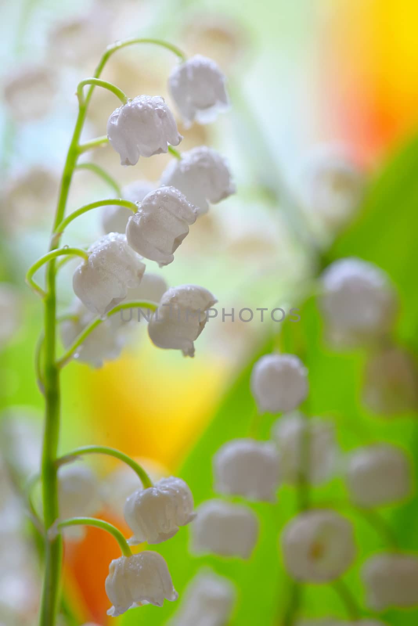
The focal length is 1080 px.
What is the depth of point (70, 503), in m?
0.12
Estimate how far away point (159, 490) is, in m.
0.10
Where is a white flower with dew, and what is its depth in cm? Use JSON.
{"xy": [107, 274], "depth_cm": 9.2}
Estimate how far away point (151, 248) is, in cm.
9.0
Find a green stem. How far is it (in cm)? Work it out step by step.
Pixel: (97, 324)
Endpoints: (57, 361), (153, 302)
Apparent span = sqrt((153 - 57)**2 + (361 - 302)**2) = 113 px
Real span ~ 1.0 cm
Depth = focal length * real span / apparent span = 1080 * 1.0 / 113 = 9.6 cm
